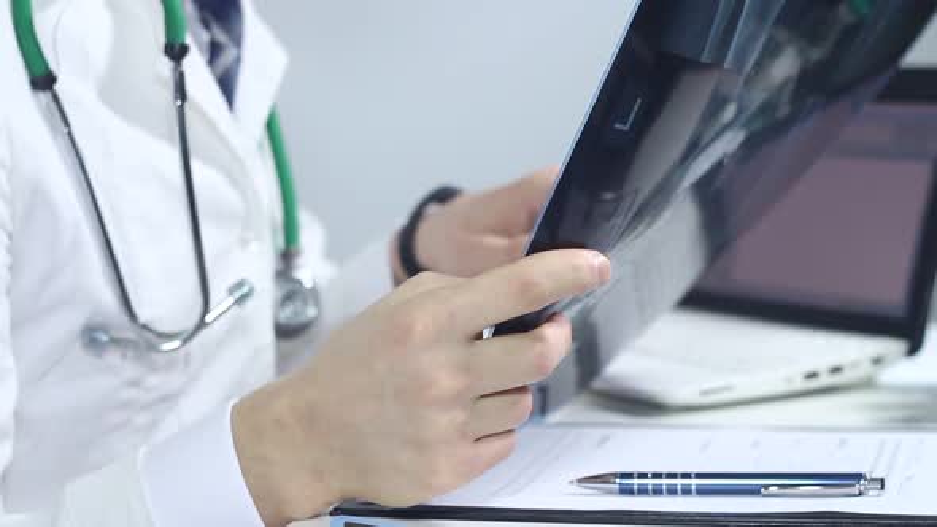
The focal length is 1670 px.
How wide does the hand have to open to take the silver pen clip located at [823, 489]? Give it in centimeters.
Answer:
0.6 cm
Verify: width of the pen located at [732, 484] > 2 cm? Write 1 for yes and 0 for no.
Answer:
0
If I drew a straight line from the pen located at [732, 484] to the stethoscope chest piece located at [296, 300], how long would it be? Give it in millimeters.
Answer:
359 mm
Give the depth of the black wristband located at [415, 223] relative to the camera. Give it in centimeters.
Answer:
107.2 cm
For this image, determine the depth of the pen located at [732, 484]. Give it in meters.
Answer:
0.767 m
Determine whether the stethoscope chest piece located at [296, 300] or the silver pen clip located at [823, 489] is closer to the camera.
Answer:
the silver pen clip
